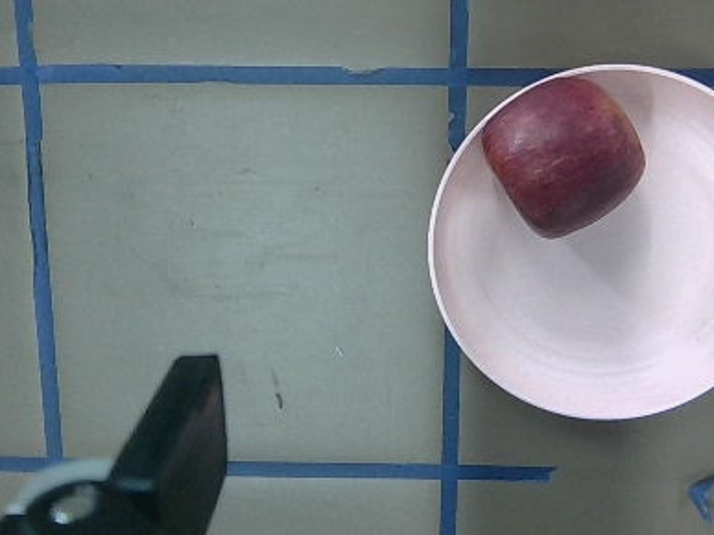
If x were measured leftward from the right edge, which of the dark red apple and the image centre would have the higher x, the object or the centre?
the centre
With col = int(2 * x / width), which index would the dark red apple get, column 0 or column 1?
column 1
